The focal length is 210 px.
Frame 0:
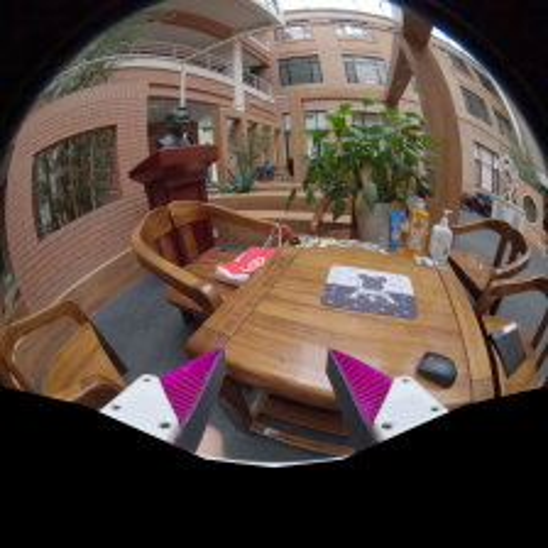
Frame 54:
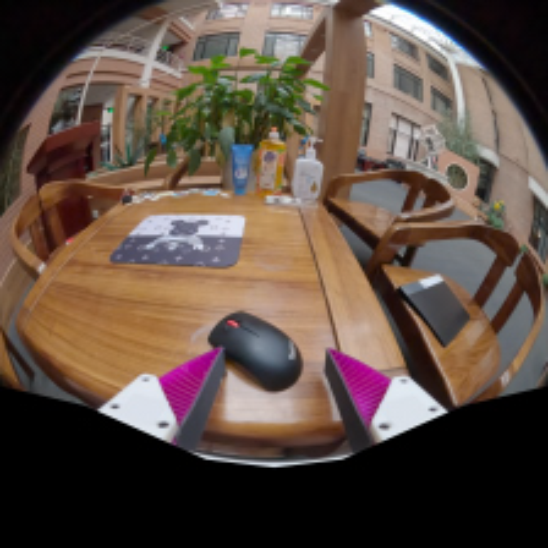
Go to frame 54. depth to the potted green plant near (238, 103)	84 centimeters
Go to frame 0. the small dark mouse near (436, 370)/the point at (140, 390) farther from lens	the small dark mouse near (436, 370)
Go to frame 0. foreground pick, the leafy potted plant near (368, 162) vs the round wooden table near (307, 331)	the round wooden table
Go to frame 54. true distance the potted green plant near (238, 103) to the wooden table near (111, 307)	111 centimeters
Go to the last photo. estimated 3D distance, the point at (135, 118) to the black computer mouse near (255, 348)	623 centimeters
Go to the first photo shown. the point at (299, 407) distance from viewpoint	71 centimeters
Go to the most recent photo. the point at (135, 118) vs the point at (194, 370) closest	the point at (194, 370)
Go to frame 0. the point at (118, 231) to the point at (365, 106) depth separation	79 centimeters
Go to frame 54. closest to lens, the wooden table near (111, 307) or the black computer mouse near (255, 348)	the black computer mouse
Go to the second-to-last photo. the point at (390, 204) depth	101 centimeters
